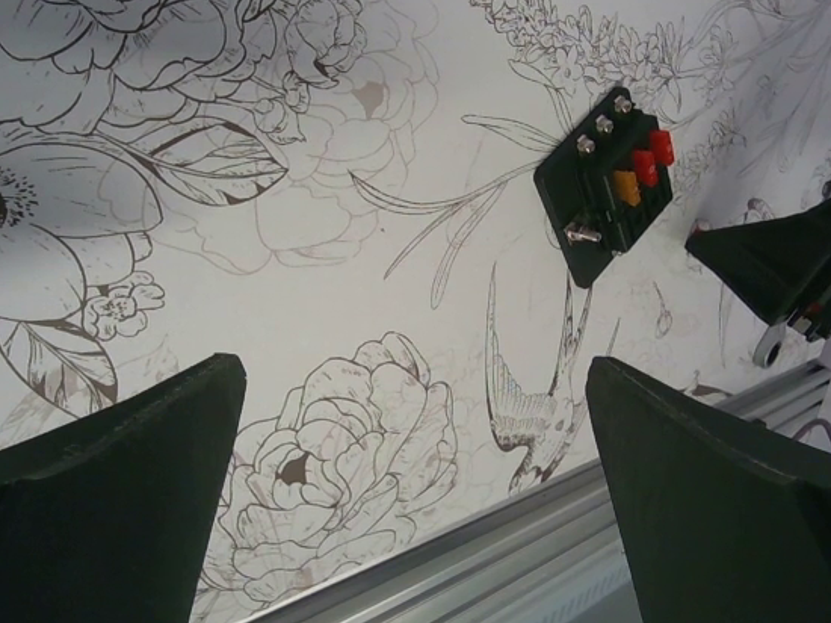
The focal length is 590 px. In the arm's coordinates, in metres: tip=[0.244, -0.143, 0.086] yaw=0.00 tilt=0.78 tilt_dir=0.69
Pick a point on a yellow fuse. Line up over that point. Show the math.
Yellow fuse: pixel (626, 180)
Spot straight below the gripper: (260, 271)
Error right in the image ≈ 0.172 m
Error up in the image ≈ 0.014 m
Image right, in the arm's axes = (cos(yaw), sin(yaw)) = (cos(0.00), sin(0.00)) = (1.000, 0.000)
Image up, in the arm's axes = (-sin(yaw), cos(yaw)) = (0.000, 1.000)
Move = error right × image right + error up × image up = 0.172 × (1.000, 0.000) + 0.014 × (0.000, 1.000) = (0.172, 0.014) m
Goal = tip + move = (0.244, -0.143) + (0.172, 0.014) = (0.416, -0.129) m
Distance to move = √(0.172² + 0.014²) = 0.173 m
Lined up before moving (within 0.02 m)? 0.173 ≥ 0.02, so no
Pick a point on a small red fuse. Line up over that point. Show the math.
Small red fuse: pixel (659, 141)
Spot straight below the gripper: (260, 271)
Error right in the image ≈ 0.197 m
Error up in the image ≈ 0.030 m
Image right, in the arm's axes = (cos(yaw), sin(yaw)) = (cos(0.00), sin(0.00)) = (1.000, 0.000)
Image up, in the arm's axes = (-sin(yaw), cos(yaw)) = (0.000, 1.000)
Move = error right × image right + error up × image up = 0.197 × (1.000, 0.000) + 0.030 × (0.000, 1.000) = (0.197, 0.030) m
Goal = tip + move = (0.244, -0.143) + (0.197, 0.030) = (0.441, -0.113) m
Distance to move = √(0.197² + 0.030²) = 0.199 m
Lined up before moving (within 0.02 m)? 0.199 ≥ 0.02, so no
